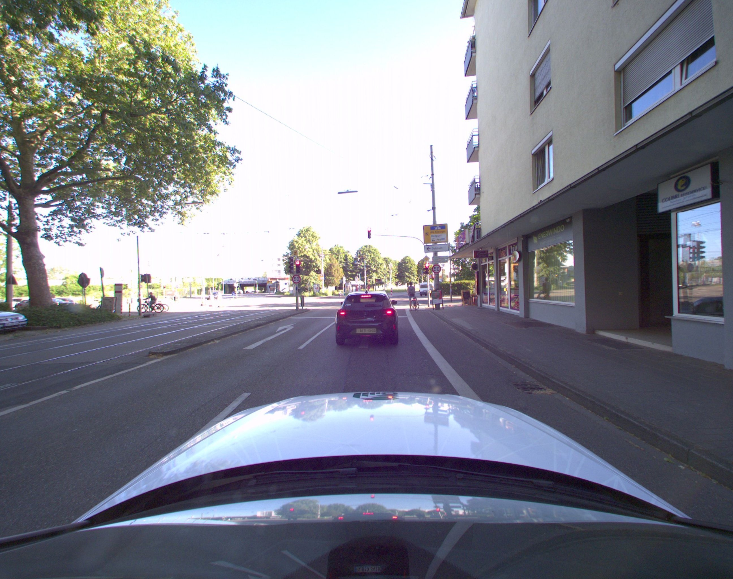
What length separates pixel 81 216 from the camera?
18.1 metres

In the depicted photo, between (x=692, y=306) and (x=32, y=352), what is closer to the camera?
(x=692, y=306)

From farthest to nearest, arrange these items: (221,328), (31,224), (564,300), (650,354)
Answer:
(31,224)
(221,328)
(564,300)
(650,354)

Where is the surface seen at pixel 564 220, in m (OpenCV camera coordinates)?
(5.59, -1.93, 7.95)

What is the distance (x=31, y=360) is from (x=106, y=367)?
2807 millimetres

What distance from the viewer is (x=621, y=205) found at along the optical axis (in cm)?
694

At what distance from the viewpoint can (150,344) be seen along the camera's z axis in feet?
25.9

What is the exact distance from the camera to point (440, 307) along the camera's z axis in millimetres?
19611

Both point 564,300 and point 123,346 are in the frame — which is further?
point 564,300

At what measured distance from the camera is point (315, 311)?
18.6 m

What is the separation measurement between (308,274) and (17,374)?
5796 centimetres

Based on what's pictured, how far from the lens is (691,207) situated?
181 inches

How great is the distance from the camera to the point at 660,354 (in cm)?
484

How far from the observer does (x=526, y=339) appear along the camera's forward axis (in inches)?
267

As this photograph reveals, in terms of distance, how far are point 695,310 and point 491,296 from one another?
33.3 ft

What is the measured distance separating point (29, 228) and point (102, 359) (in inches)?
570

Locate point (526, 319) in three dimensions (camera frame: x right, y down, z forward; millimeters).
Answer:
(5656, 1143, 9980)

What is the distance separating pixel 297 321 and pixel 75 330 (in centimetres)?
1012

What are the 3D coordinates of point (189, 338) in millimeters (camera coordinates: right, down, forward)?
(-5276, 1445, 7923)

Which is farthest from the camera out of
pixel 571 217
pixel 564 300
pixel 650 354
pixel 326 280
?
pixel 326 280

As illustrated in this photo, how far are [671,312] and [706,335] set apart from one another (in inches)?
25.4

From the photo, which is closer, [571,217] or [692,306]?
[692,306]

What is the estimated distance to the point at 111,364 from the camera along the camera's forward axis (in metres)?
5.62
